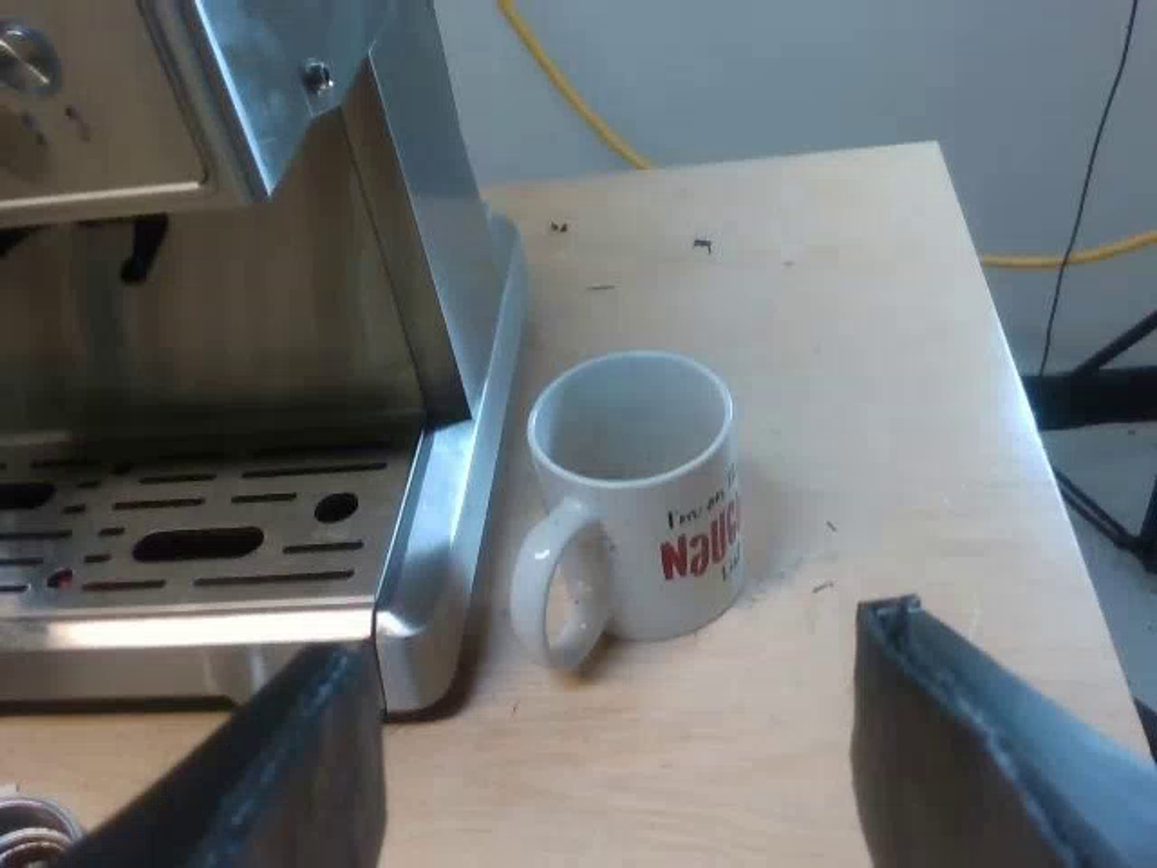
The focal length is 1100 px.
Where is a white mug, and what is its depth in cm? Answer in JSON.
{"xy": [635, 500], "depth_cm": 40.8}
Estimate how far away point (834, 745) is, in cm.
42.0
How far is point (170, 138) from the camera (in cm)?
30.8
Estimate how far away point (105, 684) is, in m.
0.449
